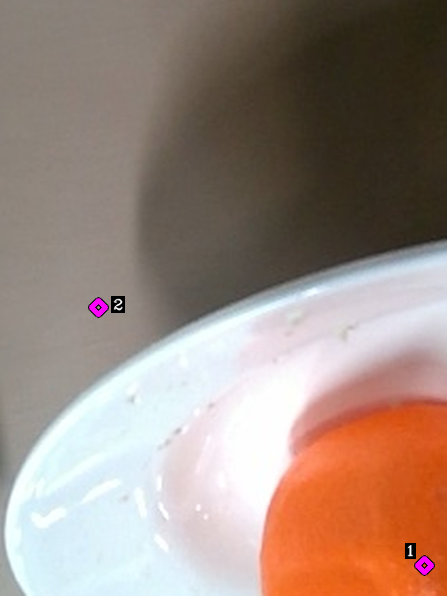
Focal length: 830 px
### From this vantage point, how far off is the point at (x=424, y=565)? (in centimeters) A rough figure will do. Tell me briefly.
16 centimetres from the camera.

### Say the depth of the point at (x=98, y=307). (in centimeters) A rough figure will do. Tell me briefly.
Approximately 26 centimetres.

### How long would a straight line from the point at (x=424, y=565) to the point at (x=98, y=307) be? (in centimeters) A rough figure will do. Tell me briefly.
Best guess: 13 centimetres.

